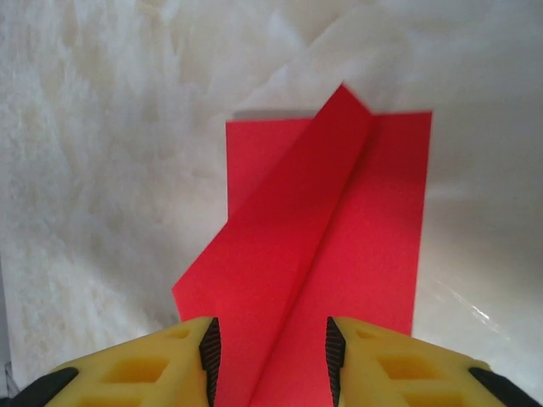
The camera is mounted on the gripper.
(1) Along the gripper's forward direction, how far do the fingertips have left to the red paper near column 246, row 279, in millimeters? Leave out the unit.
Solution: 69
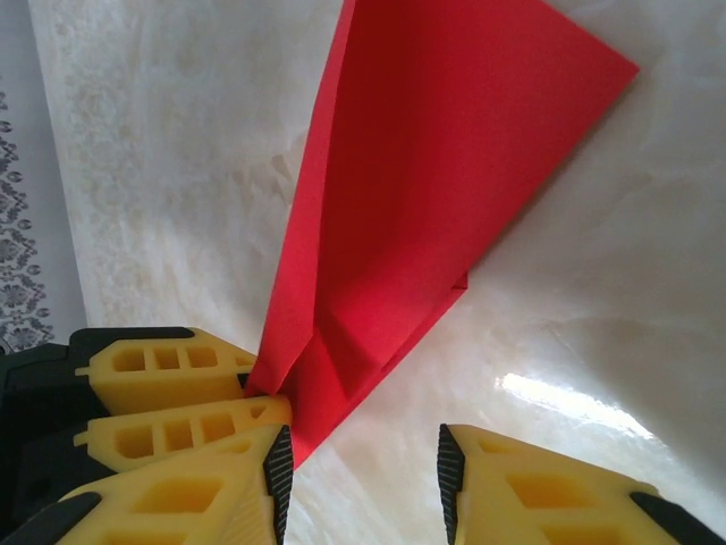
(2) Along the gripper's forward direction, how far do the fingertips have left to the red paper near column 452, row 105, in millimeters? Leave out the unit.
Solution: 48
